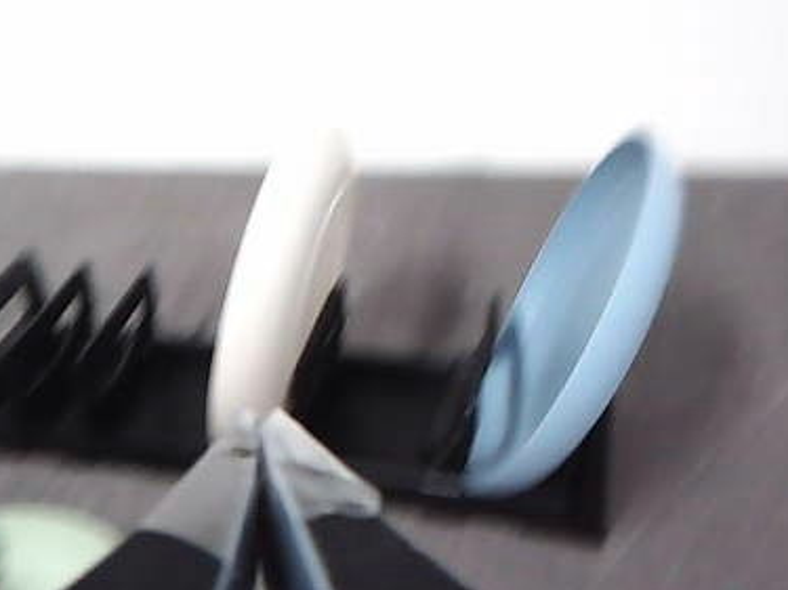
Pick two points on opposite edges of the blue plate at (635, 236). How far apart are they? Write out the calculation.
Real span ≈ 18.7 cm
Edges: (497, 494), (658, 150)
Span in pixels = sqrt((658 - 497)^2 + (494 - 150)^2) = 380 px
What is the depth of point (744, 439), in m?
0.534
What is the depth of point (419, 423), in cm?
57.3
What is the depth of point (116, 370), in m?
0.624
